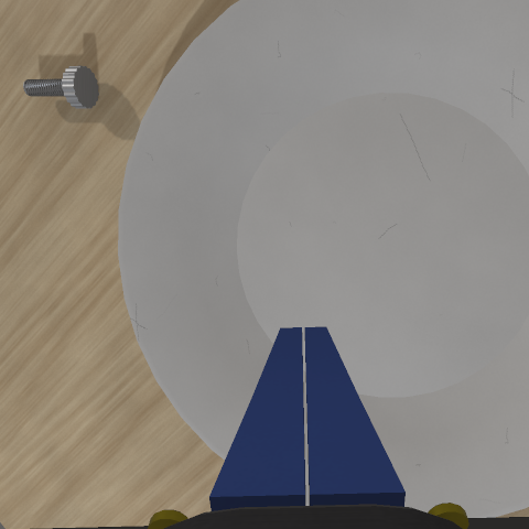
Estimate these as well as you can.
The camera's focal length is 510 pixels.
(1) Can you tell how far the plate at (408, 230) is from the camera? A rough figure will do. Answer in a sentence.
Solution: The photo places the plate at a depth of 220 mm.
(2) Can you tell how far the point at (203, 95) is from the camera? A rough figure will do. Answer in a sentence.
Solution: The photo places the point at (203, 95) at a depth of 220 mm.
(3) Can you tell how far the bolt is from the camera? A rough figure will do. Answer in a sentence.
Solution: The photo places the bolt at a depth of 233 mm.
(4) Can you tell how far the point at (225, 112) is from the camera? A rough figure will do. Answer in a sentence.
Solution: The photo places the point at (225, 112) at a depth of 224 mm.
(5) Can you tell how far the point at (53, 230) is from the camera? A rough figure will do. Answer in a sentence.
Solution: The photo places the point at (53, 230) at a depth of 266 mm.
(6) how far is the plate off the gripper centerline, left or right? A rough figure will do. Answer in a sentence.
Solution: With respect to the gripper tips, the lateral displacement of the plate is 46 mm right.
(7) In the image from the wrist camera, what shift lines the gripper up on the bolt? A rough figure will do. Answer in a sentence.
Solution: Pointing the fingers straight at the bolt calls for a shift of 104 mm left and 39 mm up.
